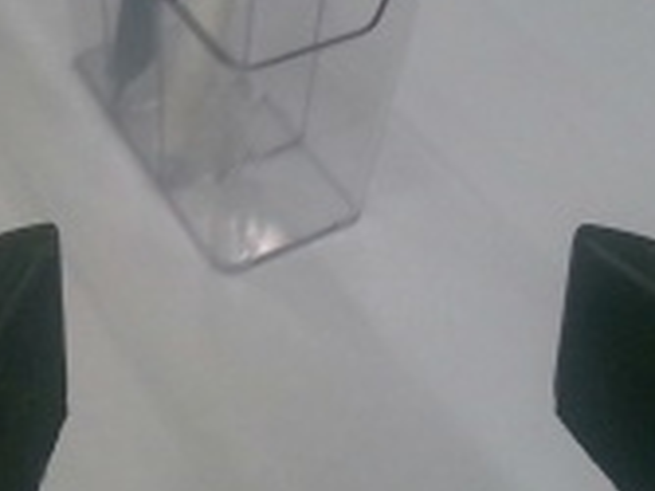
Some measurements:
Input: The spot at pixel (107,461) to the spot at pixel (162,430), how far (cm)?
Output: 1.8 centimetres
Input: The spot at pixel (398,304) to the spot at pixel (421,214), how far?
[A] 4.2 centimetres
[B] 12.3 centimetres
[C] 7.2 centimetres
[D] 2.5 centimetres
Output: A
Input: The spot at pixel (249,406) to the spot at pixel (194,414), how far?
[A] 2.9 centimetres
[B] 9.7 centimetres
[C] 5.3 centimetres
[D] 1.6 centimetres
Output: D
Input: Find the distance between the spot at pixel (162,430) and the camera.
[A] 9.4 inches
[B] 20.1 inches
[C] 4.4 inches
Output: A
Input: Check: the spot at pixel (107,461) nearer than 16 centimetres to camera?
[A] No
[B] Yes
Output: A
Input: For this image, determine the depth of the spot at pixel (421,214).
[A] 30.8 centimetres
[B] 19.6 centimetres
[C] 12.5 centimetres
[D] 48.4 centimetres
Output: A
